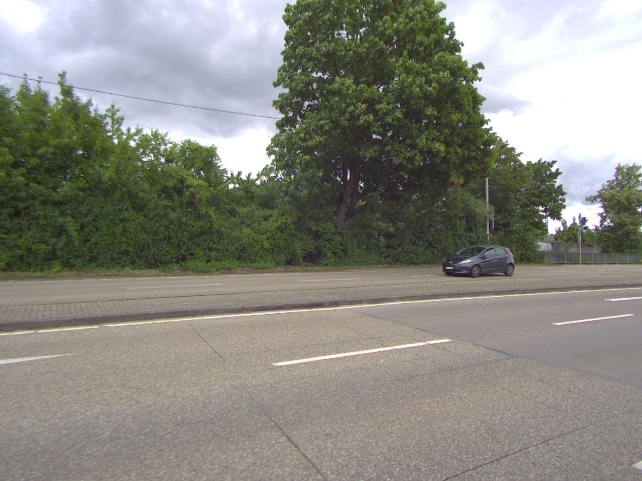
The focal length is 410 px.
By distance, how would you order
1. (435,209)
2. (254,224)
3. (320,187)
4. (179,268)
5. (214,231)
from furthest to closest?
1. (435,209)
2. (320,187)
3. (254,224)
4. (214,231)
5. (179,268)

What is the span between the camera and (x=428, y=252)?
26578 mm

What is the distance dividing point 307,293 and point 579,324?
225 inches

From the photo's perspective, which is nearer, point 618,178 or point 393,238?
point 393,238

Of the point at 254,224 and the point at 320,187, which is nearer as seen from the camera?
the point at 254,224

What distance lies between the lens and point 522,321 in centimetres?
780

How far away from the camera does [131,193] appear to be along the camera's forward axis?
1635cm

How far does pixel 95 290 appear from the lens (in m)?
10.8

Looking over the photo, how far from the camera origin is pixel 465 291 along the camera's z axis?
38.6 feet

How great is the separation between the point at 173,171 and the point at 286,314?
11.6 metres

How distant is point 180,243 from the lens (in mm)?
17522

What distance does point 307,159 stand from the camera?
70.5ft

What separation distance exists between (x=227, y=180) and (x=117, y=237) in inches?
309

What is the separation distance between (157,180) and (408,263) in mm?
14751

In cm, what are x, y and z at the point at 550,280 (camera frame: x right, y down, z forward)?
(840, 142, 1496)

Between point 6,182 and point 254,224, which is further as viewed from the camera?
point 254,224

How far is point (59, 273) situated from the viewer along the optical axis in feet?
47.5

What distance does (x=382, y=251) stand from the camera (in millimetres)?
24608

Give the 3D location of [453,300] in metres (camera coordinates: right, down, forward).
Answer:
(3.28, 1.45, 10.13)

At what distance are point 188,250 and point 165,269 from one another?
1803mm

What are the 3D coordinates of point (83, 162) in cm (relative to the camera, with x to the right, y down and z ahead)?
(-916, -289, 1554)

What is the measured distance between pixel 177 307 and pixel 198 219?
1045 centimetres

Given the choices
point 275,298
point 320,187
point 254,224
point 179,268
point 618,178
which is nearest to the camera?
point 275,298
